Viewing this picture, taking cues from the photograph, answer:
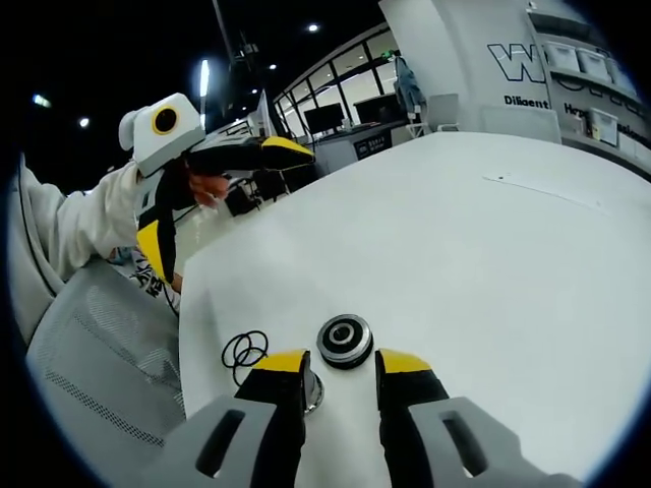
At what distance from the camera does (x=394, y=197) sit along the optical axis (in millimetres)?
367

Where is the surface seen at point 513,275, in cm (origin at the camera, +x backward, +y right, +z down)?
(-15.3, 16.9, 2.3)

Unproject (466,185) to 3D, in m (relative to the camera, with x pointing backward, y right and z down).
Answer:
(-0.323, 0.235, -0.117)

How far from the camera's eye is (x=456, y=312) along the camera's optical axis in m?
0.152

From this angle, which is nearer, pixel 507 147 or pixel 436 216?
pixel 436 216

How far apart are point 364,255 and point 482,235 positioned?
0.148m

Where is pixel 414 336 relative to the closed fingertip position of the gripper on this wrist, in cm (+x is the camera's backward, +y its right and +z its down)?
(-2.6, 5.8, 0.5)

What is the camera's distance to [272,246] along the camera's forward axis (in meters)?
0.362

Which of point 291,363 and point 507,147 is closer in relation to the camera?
point 291,363

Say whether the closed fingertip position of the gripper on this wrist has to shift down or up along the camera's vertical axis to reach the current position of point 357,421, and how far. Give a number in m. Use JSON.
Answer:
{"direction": "down", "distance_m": 0.051}

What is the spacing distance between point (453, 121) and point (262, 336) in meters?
2.330

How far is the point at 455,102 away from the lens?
4.925ft

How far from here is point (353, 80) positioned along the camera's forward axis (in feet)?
9.589

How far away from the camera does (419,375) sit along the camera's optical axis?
7.1 cm

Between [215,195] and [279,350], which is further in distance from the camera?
[215,195]

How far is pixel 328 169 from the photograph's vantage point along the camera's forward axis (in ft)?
7.447

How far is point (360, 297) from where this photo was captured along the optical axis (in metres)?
0.204

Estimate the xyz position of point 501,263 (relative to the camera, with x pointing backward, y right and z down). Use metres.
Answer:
(-0.169, 0.167, 0.013)

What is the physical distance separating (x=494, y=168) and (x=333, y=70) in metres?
4.128

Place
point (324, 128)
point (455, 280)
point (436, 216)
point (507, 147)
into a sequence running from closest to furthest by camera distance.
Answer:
1. point (455, 280)
2. point (436, 216)
3. point (507, 147)
4. point (324, 128)

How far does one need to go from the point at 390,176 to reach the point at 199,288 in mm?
465

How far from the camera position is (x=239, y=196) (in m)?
3.296

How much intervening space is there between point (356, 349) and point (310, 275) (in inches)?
5.27

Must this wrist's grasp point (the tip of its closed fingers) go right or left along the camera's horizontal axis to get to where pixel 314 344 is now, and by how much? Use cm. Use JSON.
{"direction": "left", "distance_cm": 2.2}

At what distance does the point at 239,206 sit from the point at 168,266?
3664 millimetres

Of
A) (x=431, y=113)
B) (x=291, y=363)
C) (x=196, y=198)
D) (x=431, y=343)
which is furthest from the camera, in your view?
(x=431, y=113)

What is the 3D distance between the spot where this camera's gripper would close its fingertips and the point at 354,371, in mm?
35
